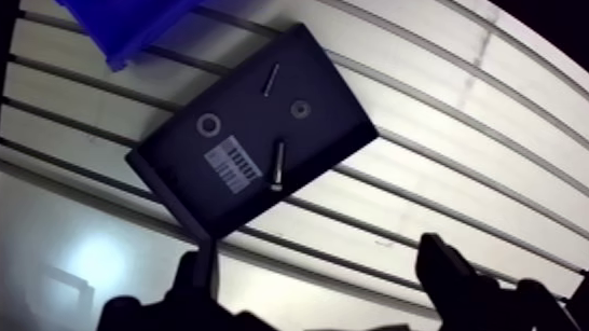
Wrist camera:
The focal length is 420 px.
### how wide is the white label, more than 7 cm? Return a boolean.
false

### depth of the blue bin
36.2 cm

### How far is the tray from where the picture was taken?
41.5 cm

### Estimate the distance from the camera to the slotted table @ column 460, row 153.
39.0 cm

